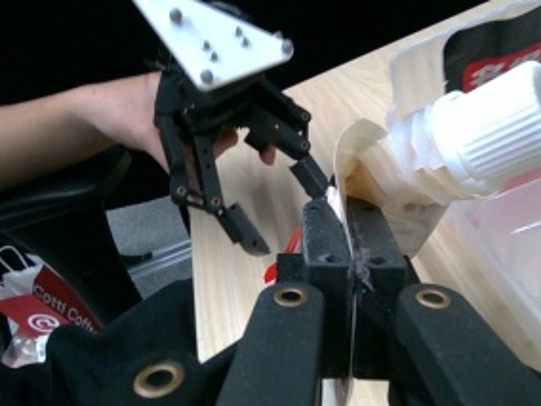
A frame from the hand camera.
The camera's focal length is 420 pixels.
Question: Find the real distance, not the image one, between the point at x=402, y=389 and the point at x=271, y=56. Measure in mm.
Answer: roughly 198 millimetres

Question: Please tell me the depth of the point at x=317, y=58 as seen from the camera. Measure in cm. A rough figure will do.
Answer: Looks like 101 centimetres.

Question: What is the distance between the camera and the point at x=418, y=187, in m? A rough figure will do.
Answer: Roughly 0.10 metres.

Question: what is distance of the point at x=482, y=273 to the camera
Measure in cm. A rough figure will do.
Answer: 25 centimetres, roughly.

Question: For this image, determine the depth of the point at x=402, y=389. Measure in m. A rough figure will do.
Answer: 0.07 metres from the camera.

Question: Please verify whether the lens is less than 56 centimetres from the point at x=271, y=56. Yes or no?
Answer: Yes

